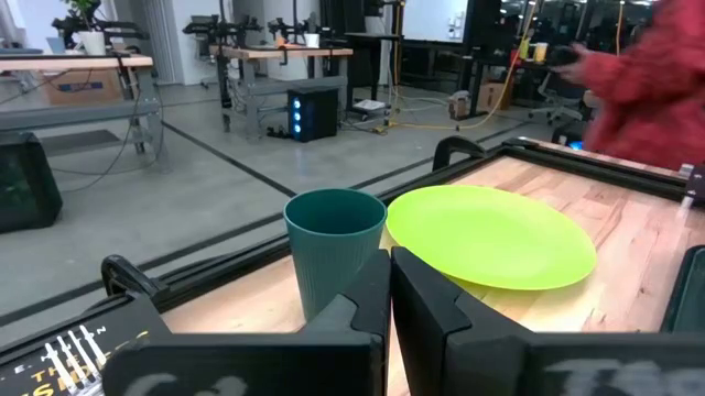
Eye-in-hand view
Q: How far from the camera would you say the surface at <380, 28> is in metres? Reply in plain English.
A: Estimated at 3.91 m.
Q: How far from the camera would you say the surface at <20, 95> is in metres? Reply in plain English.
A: Estimated at 2.43 m.
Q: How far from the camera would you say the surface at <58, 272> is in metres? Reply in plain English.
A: Estimated at 1.63 m.
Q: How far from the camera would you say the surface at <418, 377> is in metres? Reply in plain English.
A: Estimated at 0.08 m.
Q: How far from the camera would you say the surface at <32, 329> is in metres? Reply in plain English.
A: Estimated at 1.33 m.
